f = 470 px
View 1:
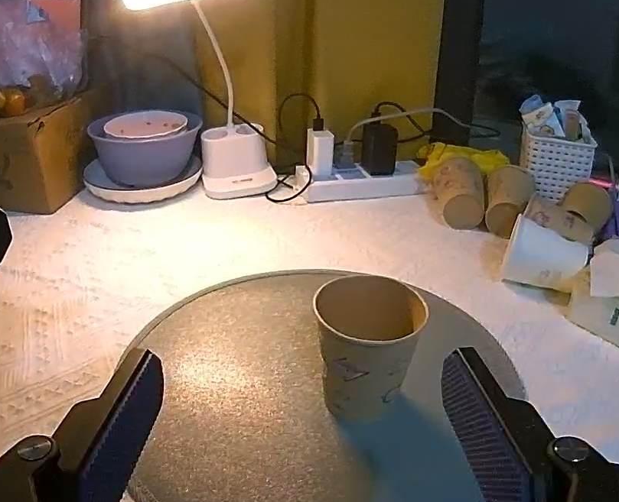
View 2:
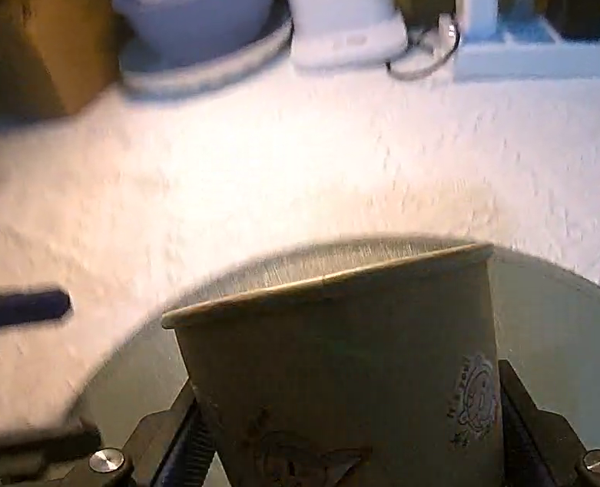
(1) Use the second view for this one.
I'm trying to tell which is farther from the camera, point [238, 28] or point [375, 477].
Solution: Point [238, 28].
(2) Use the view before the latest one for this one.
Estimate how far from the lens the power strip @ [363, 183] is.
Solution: 0.632 m.
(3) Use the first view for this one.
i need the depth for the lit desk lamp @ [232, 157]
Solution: 0.644 m.
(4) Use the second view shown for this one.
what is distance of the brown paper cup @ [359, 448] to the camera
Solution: 0.071 m.
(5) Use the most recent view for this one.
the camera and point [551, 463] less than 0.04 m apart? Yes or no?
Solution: No.
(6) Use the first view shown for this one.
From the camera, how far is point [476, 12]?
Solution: 0.599 m.
